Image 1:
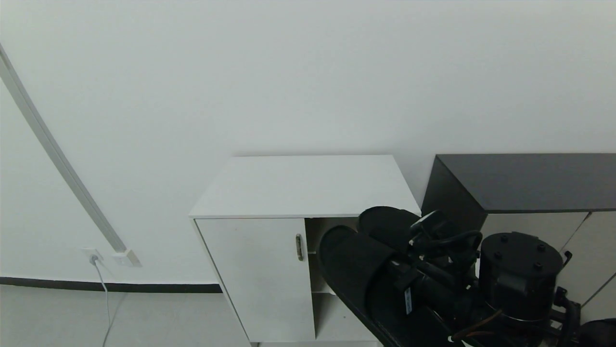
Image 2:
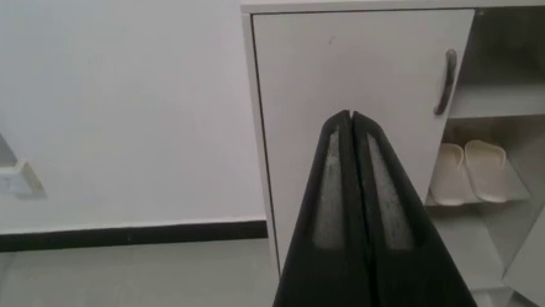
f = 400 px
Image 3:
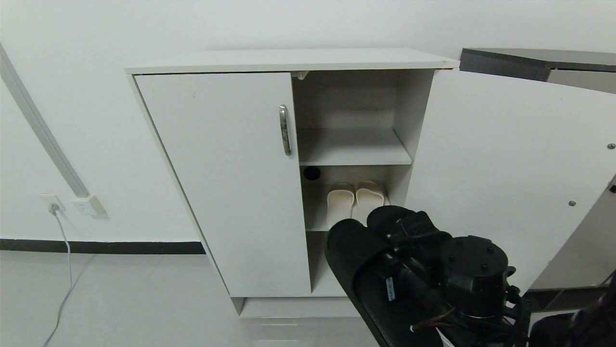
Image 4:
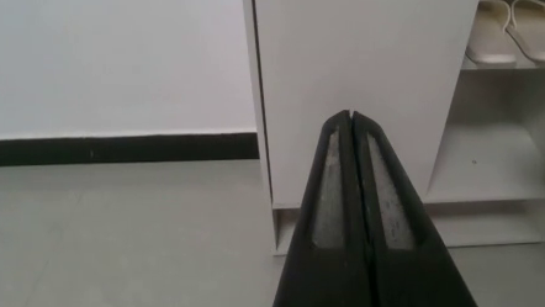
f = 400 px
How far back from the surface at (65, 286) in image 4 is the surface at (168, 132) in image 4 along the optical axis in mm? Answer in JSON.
{"answer_mm": 136}

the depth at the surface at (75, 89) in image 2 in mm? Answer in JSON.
{"answer_mm": 775}

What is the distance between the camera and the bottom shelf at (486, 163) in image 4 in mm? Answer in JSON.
{"answer_mm": 642}

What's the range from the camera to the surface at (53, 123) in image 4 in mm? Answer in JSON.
{"answer_mm": 832}

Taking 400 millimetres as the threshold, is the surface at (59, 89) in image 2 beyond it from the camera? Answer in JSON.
{"answer": true}

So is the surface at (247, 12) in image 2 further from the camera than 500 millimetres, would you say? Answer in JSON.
{"answer": false}

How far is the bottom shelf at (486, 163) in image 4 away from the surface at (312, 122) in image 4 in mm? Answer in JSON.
{"answer_mm": 350}

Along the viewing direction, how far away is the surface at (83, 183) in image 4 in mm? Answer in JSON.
{"answer_mm": 853}

